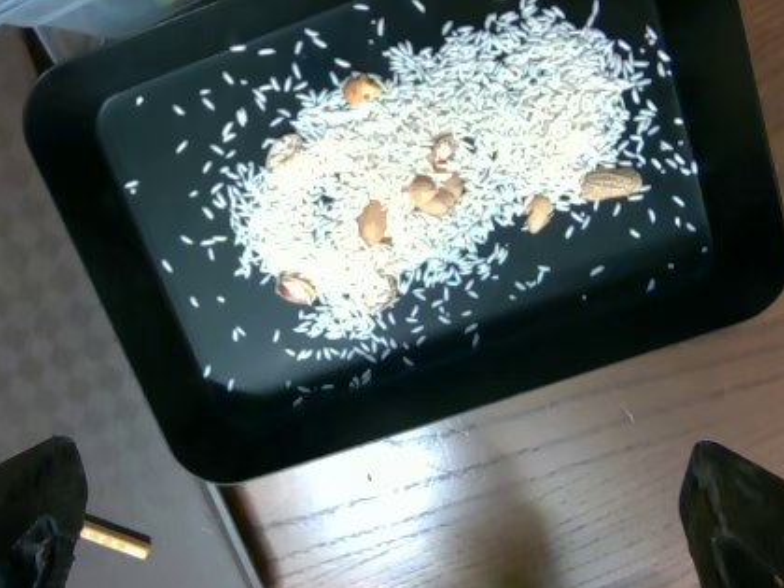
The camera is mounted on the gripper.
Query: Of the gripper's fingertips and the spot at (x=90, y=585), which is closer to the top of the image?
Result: the gripper's fingertips
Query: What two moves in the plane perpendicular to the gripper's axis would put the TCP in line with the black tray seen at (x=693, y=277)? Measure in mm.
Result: 149 right, then 49 down
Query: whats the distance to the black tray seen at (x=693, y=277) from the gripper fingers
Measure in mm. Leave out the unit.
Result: 243
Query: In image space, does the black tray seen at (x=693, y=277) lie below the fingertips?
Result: no
